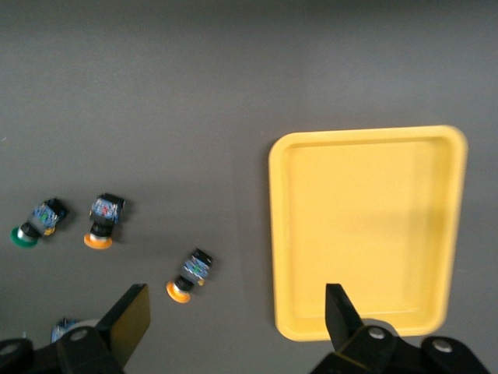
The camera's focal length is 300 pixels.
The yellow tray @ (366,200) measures 270 millimeters across.
